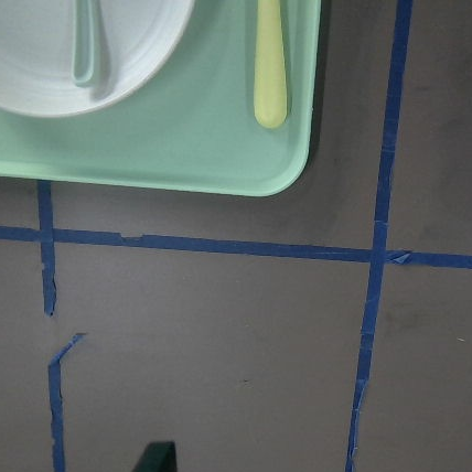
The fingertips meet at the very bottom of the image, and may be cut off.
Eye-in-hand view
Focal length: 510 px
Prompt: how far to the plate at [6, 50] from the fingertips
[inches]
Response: 13.1 inches

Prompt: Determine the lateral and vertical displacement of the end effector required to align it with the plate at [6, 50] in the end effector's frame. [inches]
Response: left 7.9 inches, up 7.1 inches

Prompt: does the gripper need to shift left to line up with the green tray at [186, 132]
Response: yes

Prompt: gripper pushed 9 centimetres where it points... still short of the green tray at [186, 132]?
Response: yes

